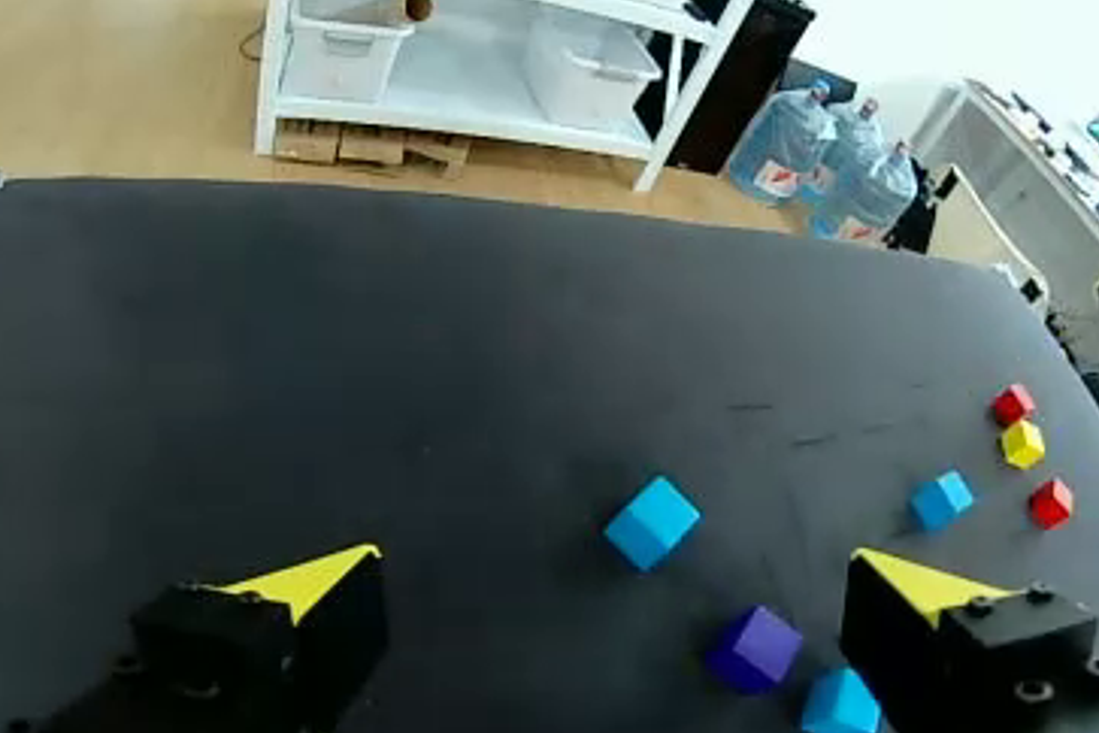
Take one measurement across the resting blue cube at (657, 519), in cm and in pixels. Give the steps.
Physical size ~ 4.2 cm
Opposite edges: (623, 554), (683, 494)
Size in pixels = sqrt((683 - 623)**2 + (554 - 494)**2) = 85 px
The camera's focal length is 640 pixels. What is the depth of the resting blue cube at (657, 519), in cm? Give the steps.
Depth = focal length * physical size / size in pixels = 640 * 4.2 / 85 = 31.6 cm
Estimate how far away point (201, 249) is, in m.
0.31
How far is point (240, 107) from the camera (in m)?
1.45
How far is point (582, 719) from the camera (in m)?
0.24
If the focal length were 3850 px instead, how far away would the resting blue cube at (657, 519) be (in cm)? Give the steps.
Depth = focal length * physical size / size in pixels = 3850 * 4.2 / 85 = 190.2 cm
